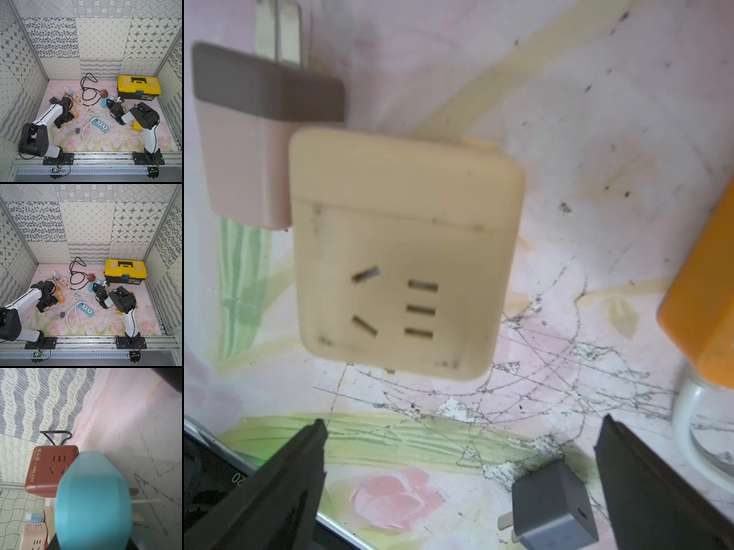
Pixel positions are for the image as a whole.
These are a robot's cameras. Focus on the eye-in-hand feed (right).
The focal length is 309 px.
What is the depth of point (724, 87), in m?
0.101
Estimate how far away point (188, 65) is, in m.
0.116
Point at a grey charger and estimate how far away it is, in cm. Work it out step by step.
Pixel: (553, 509)
Edges: (513, 517), (589, 499)
Size in the image = sqrt((589 - 513)**2 + (517 - 499)**2) = 78 px
Real size ~ 4.1 cm
Depth = focal length * real size / size in the image = 309 * 4.1 / 78 = 16.2 cm
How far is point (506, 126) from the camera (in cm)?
11.2
